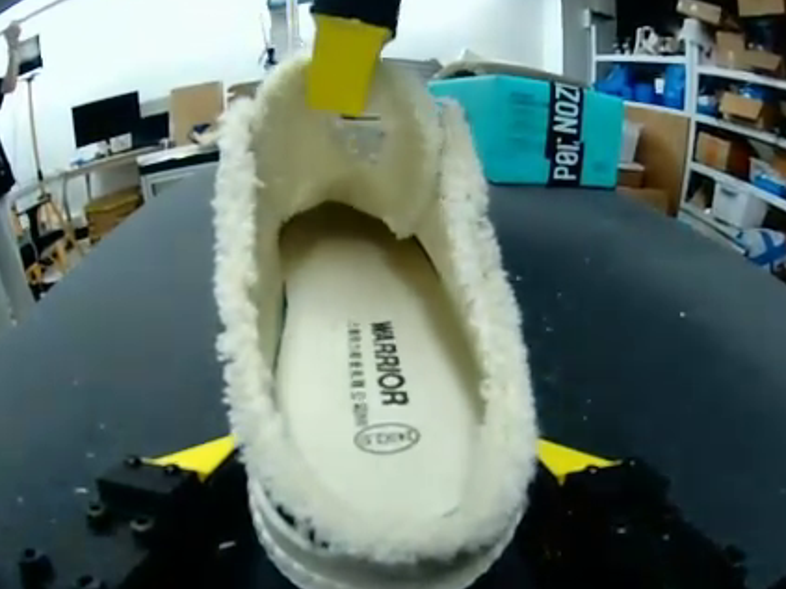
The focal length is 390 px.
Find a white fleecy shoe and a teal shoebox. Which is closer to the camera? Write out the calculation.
White fleecy shoe: pixel (379, 396), depth ≈ 11.1 cm
Teal shoebox: pixel (549, 130), depth ≈ 45.1 cm
Depths: 11.1 < 45.1
Closer: white fleecy shoe
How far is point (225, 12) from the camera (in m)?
2.34
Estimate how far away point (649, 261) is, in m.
0.27
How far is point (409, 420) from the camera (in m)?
0.10
